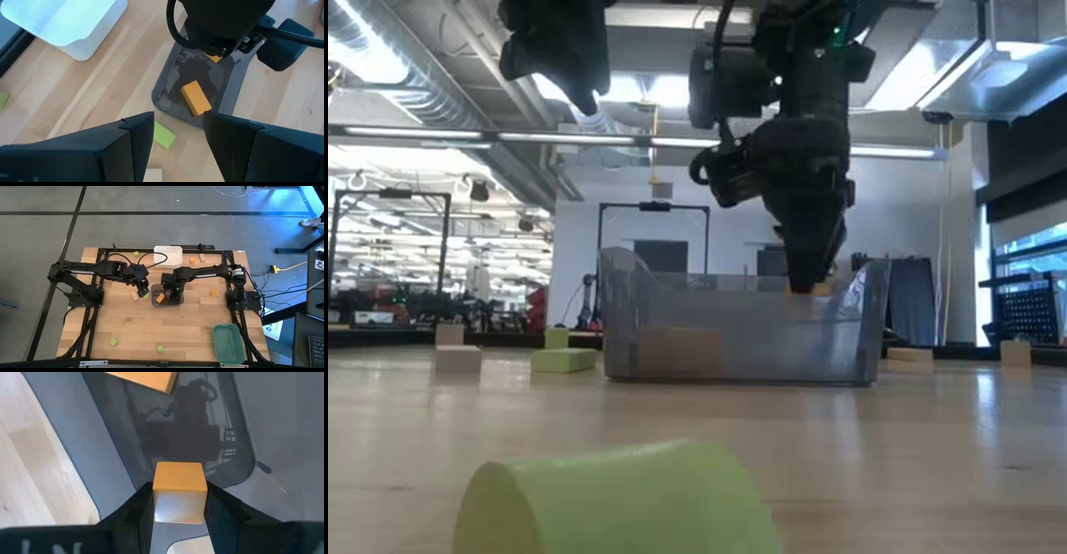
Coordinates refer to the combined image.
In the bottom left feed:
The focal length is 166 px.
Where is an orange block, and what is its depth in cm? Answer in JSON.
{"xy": [180, 491], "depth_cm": 9.1}
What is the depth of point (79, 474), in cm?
18.5
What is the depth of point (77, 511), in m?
0.201
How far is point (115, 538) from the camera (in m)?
0.039
